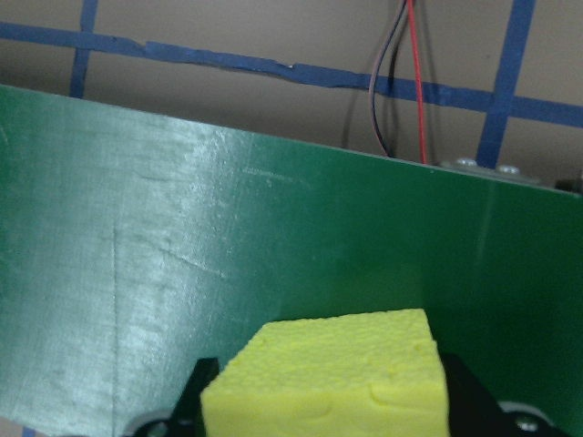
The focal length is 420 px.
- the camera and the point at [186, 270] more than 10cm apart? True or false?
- True
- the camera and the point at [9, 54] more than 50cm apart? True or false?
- False
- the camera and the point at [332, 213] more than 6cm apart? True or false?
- True
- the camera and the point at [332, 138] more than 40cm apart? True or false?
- False
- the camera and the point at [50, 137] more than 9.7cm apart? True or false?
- True
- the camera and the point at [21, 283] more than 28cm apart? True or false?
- False
